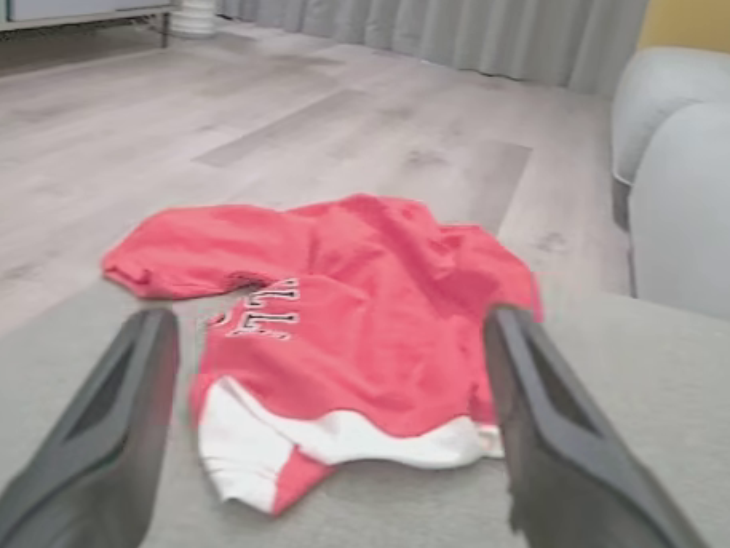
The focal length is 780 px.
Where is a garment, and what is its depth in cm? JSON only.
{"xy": [344, 379], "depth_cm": 32.6}
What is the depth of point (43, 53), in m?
2.660
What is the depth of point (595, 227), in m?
1.818
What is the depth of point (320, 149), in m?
2.063
